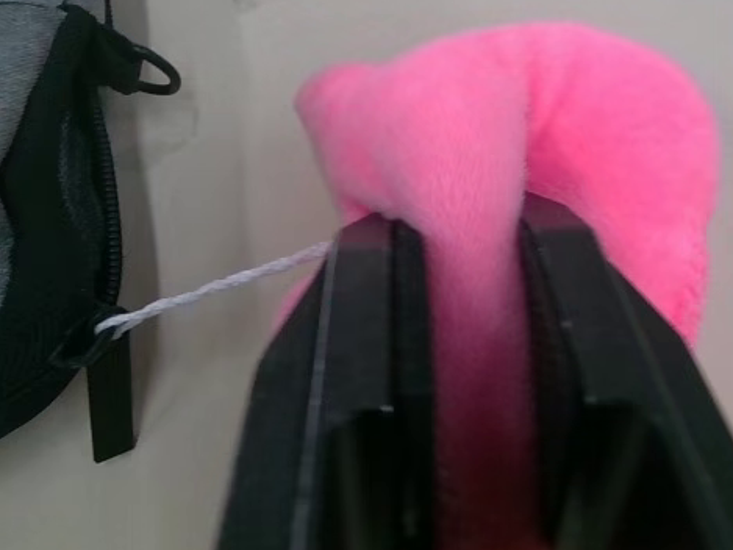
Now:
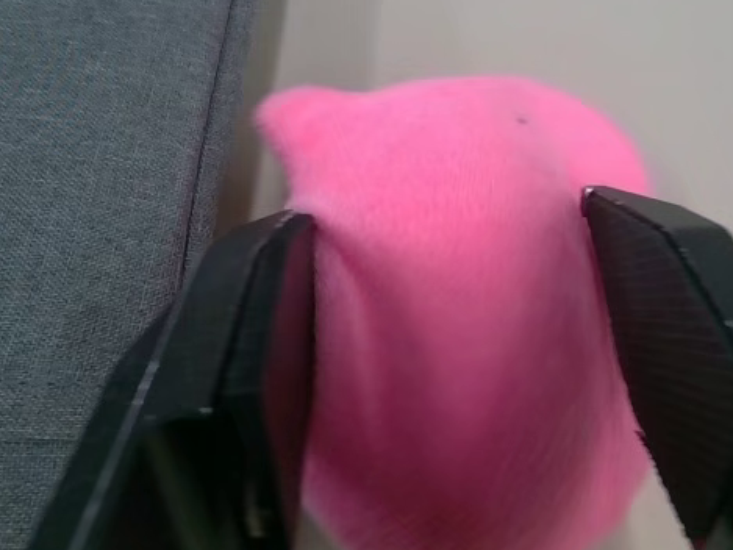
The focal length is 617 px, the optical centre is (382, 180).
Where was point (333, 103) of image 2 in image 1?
moved
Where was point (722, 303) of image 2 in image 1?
on the gripper
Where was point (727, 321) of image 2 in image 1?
on the gripper
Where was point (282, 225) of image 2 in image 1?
on the gripper
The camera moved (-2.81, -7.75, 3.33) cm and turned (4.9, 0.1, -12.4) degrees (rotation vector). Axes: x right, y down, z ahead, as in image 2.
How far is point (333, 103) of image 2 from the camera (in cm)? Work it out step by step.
Match in image 1: it moved, so can't triangulate
Depth ≈ 11.6 cm
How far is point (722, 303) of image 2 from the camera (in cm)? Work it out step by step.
Match in image 1: it moves with the camera, so can't triangulate
Depth ≈ 6.4 cm
